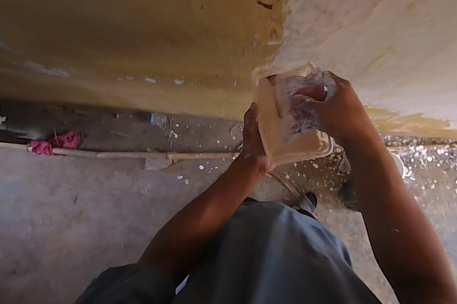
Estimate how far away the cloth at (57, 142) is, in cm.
140.9
